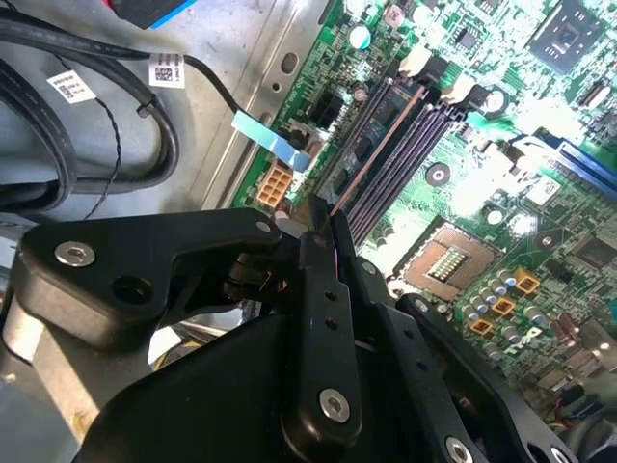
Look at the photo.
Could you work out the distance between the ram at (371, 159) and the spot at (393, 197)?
Around 0.9 in.

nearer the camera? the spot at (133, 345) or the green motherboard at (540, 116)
The spot at (133, 345).

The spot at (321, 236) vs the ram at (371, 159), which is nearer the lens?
The spot at (321, 236).

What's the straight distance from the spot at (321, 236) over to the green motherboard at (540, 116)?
Around 4.7 in.

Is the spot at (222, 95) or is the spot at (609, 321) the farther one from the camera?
The spot at (609, 321).

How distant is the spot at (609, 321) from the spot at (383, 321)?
Around 8.4 in.

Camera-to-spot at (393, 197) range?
Around 7.2 in.

